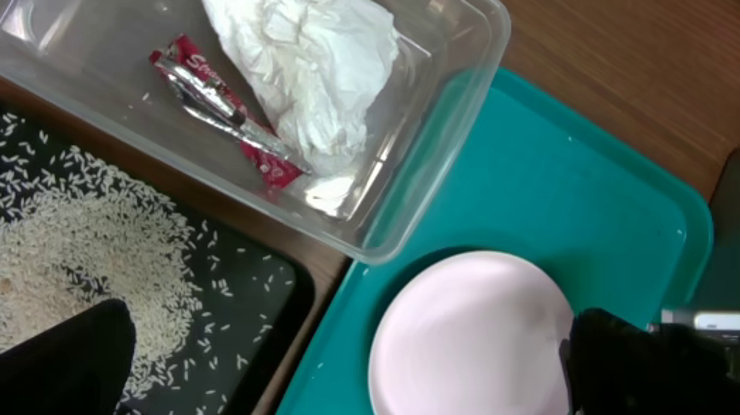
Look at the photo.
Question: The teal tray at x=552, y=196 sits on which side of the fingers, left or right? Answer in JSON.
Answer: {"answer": "right"}

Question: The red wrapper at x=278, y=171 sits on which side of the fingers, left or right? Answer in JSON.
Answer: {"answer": "left"}

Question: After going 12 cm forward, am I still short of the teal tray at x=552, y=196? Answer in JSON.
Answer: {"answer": true}

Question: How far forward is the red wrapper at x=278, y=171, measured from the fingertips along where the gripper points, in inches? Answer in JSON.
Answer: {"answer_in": 9.2}

